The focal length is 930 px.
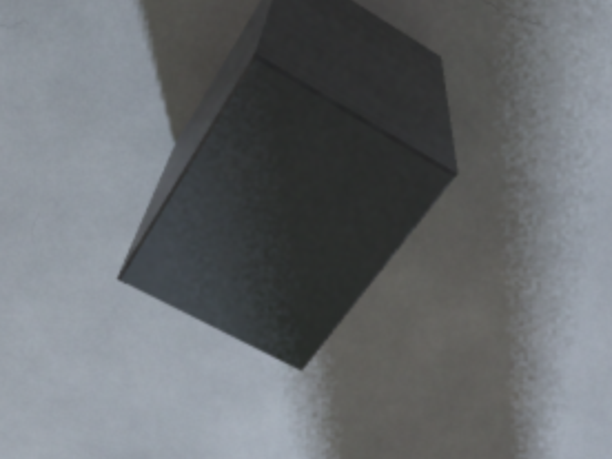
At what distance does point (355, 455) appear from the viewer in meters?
0.291

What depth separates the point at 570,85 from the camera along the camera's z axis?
0.728 ft

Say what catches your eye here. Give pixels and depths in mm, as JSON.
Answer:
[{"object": "block", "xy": [296, 171], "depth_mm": 171}]

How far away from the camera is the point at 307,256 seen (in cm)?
18.0

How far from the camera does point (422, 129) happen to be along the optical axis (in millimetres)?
177

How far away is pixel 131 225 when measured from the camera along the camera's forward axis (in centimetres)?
25.2

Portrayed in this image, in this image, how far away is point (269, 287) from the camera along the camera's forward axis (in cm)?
18.5

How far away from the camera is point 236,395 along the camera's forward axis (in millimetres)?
281

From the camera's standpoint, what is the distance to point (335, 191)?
17.3cm
